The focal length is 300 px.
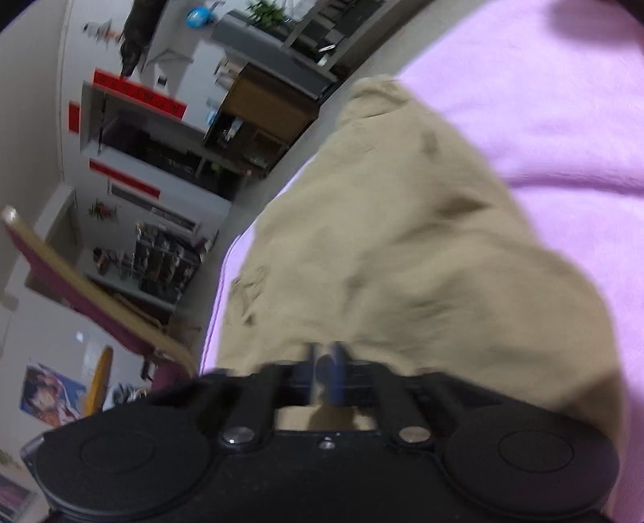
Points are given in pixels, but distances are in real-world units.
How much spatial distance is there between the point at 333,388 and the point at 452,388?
0.118ft

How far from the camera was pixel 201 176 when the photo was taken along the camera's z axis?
3.737 metres

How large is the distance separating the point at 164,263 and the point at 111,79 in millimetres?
2711

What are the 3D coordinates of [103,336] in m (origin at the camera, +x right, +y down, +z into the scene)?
(-2.586, 0.667, 2.665)

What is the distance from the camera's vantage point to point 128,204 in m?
3.140

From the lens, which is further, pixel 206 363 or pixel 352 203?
pixel 206 363

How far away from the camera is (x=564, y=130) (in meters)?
0.076

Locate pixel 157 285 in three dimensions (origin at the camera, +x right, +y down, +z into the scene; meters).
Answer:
(-2.833, 0.131, 4.374)

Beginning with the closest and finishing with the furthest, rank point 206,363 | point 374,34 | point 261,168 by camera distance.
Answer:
point 206,363
point 374,34
point 261,168

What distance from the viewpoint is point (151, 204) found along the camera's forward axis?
3165mm

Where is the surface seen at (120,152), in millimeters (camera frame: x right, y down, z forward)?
(-2485, -1497, 2705)

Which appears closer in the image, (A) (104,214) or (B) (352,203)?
(B) (352,203)

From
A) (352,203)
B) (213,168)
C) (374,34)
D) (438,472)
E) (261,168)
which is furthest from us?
(213,168)

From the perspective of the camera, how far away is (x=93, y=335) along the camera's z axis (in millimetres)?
2616

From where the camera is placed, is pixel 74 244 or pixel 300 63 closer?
pixel 300 63

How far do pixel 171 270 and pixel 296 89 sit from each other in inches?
126.73

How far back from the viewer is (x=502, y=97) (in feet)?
0.347

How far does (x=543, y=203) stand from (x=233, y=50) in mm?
2223

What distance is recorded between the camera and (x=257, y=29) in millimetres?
1428

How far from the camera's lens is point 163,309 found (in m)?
4.344

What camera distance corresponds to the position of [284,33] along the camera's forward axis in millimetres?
1490

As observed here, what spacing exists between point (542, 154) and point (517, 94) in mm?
42

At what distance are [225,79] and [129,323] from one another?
199.1 cm
